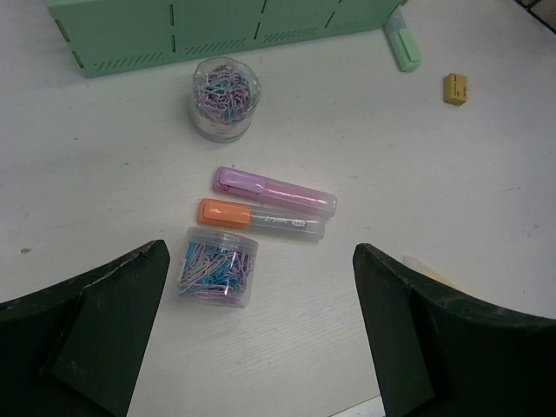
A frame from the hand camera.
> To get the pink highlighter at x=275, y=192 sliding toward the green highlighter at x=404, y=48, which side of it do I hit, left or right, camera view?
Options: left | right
left
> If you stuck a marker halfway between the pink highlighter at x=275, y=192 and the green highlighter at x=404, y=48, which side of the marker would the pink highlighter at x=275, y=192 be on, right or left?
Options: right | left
left
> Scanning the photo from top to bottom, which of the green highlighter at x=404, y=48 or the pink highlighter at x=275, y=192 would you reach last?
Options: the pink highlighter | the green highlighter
the pink highlighter
